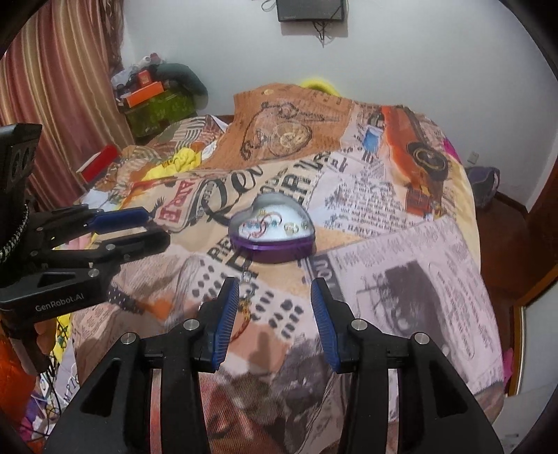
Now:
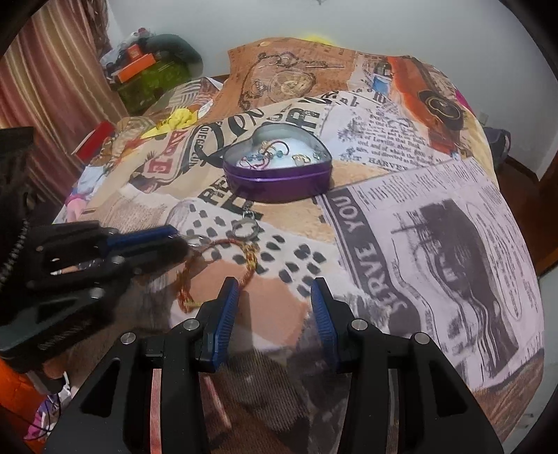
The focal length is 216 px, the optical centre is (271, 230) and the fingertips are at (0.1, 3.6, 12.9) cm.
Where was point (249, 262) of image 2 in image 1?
[245, 314]
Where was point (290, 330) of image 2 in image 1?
[275, 361]
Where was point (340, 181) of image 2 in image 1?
[321, 247]
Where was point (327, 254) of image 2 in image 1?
[305, 308]
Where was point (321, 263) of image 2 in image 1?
[300, 315]
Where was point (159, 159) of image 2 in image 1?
[169, 208]
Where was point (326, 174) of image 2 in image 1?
[309, 244]
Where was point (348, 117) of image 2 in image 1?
[336, 184]
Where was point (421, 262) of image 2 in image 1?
[379, 316]
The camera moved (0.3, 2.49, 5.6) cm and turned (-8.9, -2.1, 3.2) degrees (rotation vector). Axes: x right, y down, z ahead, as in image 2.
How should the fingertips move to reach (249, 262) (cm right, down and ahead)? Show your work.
Same point in image 1: (245, 314)
Lens distortion: too large to triangulate
Estimated depth ~ 15.4 cm
Right of the camera = (x - centre x) * depth / focal length = (249 - 271) * 15.4 / 216 = -1.6 cm
Down from the camera = (y - centre y) * depth / focal length = (262 - 230) * 15.4 / 216 = 2.3 cm
Offset = (right, down, depth) - fingertips = (-1.6, 2.3, 15.4) - (0.1, 3.6, 12.9) = (-1.7, -1.3, 2.5) cm
If I closed now, would that point be between the fingertips? no
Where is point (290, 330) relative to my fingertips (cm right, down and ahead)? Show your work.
Same point in image 1: (275, 361)
Lens distortion: too large to triangulate
Estimated depth ~ 11.8 cm
Right of the camera ~ 1.1 cm
Down from the camera ~ 5.9 cm
Offset = (right, down, depth) - fingertips = (1.1, 5.9, 11.8) - (0.1, 3.6, 12.9) = (1.0, 2.3, -1.1) cm
If I closed now, would that point be between the fingertips? no
